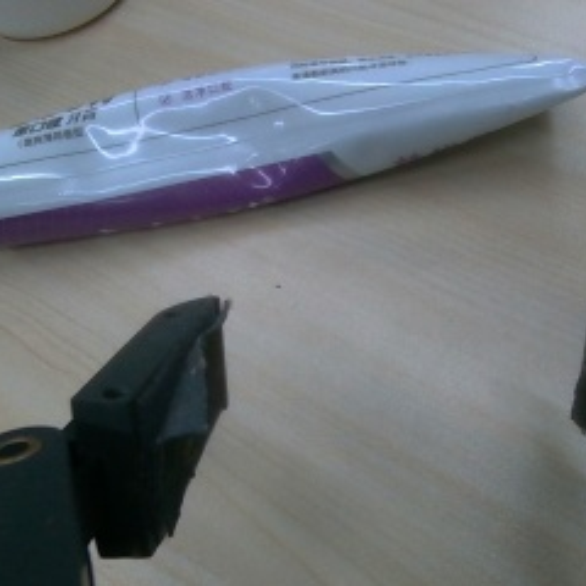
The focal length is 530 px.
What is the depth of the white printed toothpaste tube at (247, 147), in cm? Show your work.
True size ≈ 3.6 cm
Opposite edges: (231, 71), (259, 203)
Size in pixels = √((259 − 231)² + (203 − 71)²) = 135 px
Distance = focal length × true size ÷ size in pixels = 530 × 3.6 ÷ 135 = 14.1 cm
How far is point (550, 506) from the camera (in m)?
0.115
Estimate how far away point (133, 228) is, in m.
0.154
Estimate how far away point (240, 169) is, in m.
0.146
